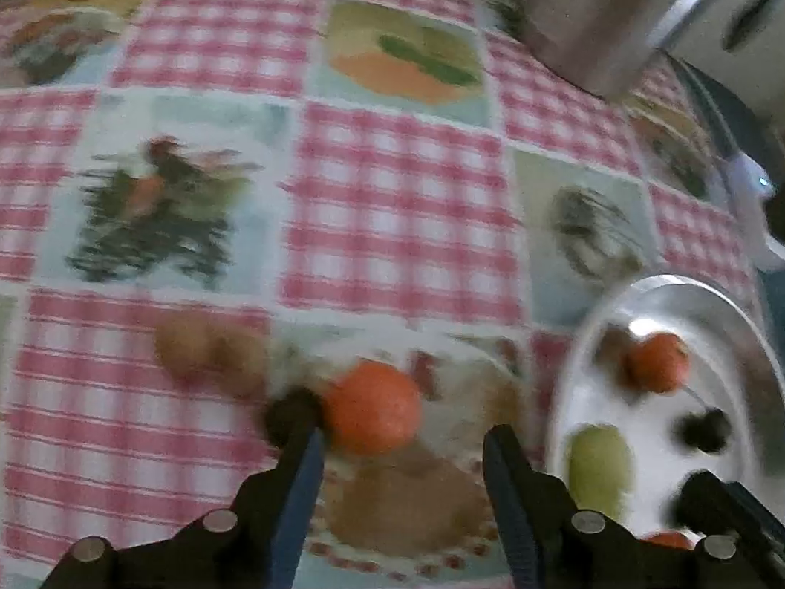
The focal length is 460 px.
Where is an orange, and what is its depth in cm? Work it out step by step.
Position in the image: (372, 406)
Opposite edges: (324, 407), (421, 407)
Size in pixels = 421 - 324 = 97 px
Real size ≈ 3.7 cm
Distance from the camera = focal length * real size / size in pixels = 460 * 3.7 / 97 = 17.5 cm
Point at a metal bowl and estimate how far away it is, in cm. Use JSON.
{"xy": [734, 376], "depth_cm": 25.2}
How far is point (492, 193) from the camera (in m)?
0.246
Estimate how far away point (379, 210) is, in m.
0.221
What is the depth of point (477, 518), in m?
0.186
